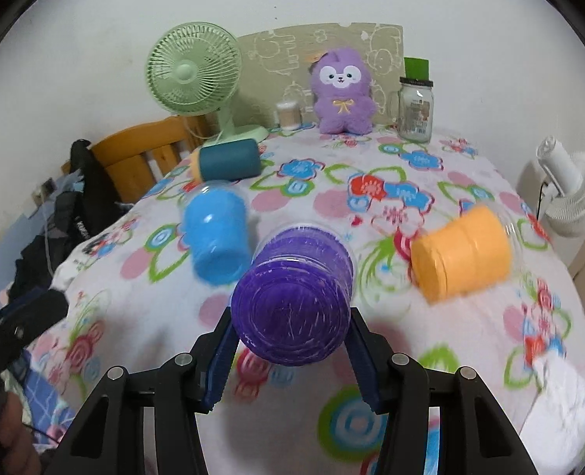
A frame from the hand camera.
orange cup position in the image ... 462,253
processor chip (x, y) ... Not in view
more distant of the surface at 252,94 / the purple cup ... surface at 252,94
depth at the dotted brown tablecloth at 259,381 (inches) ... No dotted brown tablecloth in view
